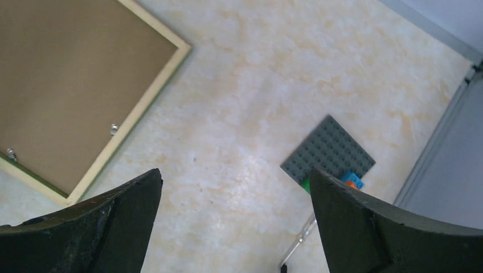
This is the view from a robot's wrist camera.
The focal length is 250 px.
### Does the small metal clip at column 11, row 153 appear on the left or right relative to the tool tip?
left

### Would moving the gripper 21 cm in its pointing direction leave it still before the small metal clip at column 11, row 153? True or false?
false

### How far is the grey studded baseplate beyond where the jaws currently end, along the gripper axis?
18.7 cm

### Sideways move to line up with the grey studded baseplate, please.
right: 16.3 cm

